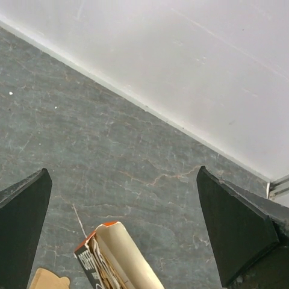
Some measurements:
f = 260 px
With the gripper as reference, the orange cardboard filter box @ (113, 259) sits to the left.
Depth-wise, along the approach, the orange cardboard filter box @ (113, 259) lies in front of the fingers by 2 cm.
